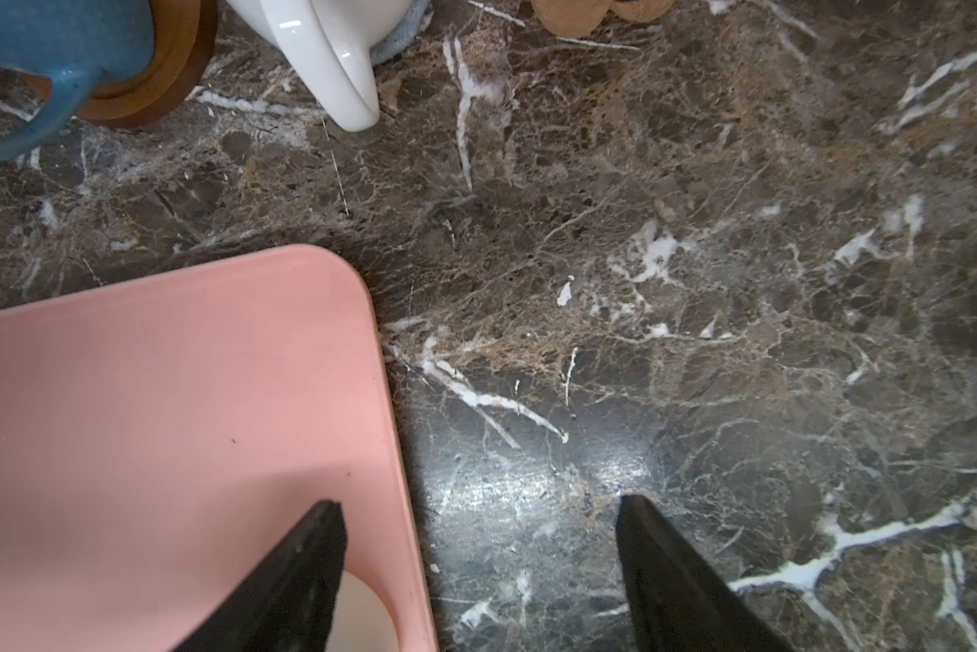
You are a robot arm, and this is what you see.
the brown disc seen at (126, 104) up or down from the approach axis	up
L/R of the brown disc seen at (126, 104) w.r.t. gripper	left
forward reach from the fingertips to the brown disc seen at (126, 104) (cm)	16.0
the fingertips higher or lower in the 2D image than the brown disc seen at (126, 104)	lower
